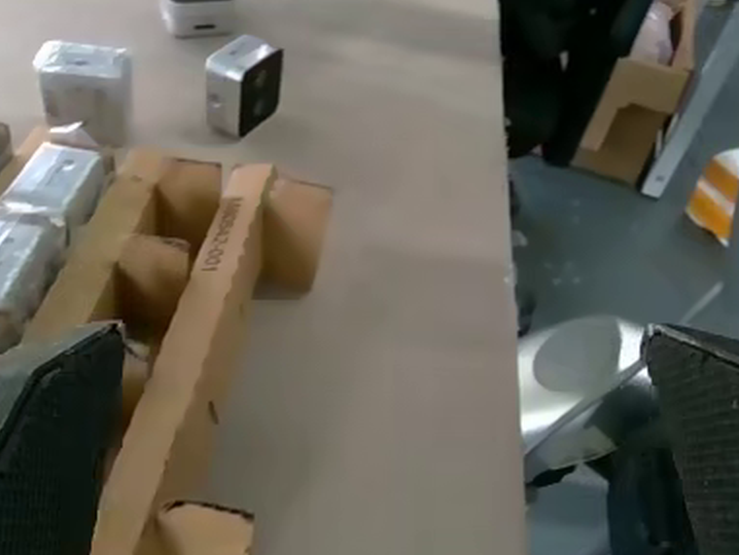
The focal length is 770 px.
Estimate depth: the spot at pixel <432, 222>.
The distance from the camera to the spot at pixel <432, 222> is 14.2 in.
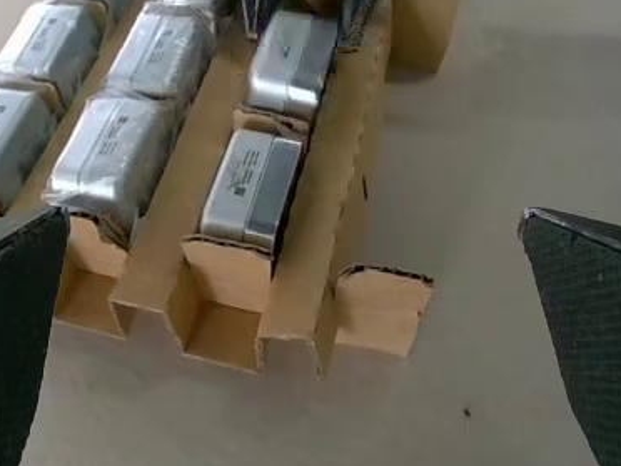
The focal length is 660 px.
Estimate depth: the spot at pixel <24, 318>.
The distance from the camera to the spot at pixel <24, 318> is 3.2 in.
